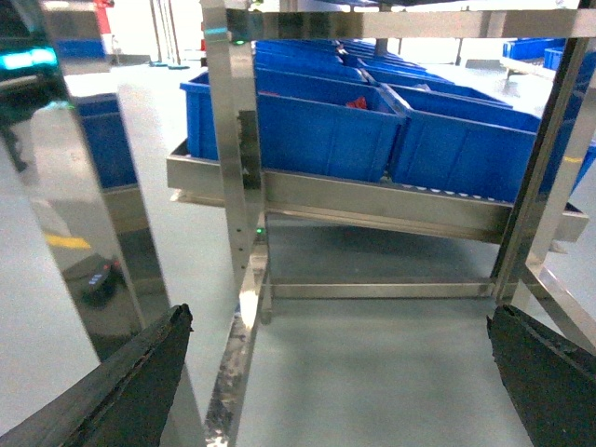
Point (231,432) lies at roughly 461 mm from the camera.
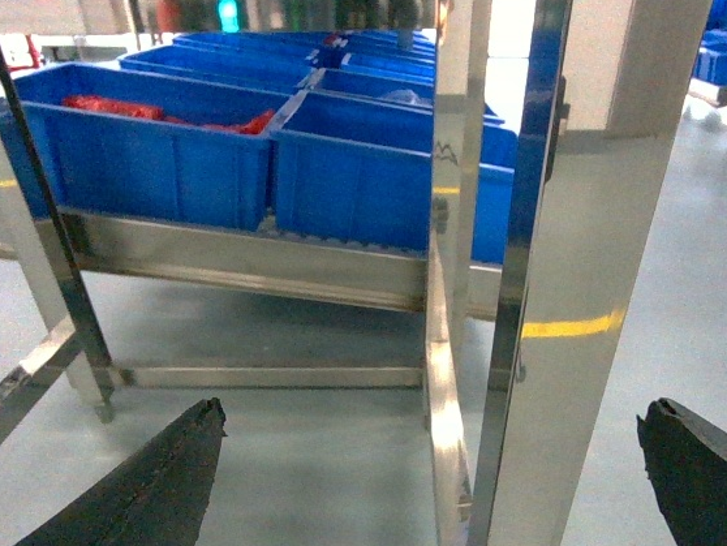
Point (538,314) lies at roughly 182 mm from the camera.
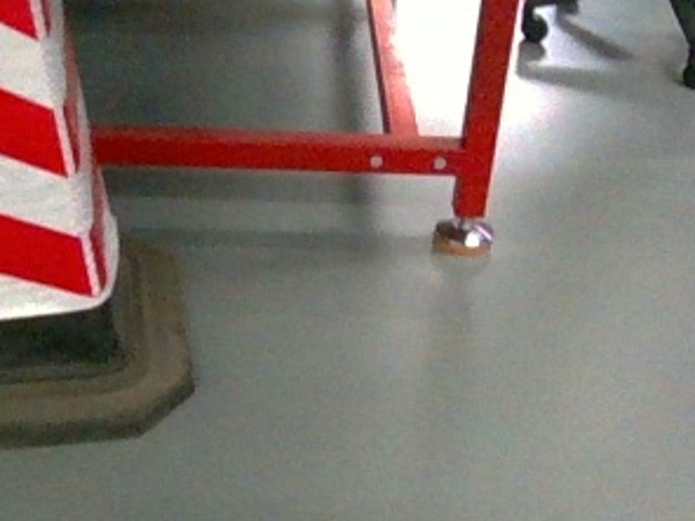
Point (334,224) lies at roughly 1332 mm from the camera.
